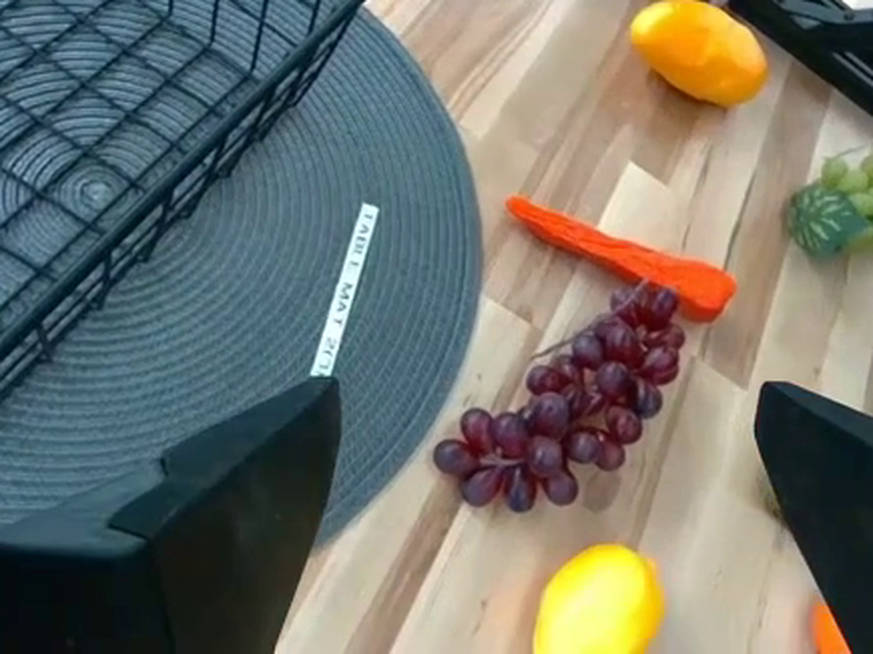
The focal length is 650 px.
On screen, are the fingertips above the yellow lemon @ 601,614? yes
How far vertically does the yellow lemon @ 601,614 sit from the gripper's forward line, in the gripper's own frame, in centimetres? 16.9 down
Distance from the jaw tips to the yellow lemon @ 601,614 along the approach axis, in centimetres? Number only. 12.1
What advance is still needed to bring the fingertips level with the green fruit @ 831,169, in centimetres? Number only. 36.5
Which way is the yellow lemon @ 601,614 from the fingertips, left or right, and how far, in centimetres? 3.1 to the right
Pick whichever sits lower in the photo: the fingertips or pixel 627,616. pixel 627,616
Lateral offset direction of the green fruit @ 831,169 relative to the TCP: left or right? right
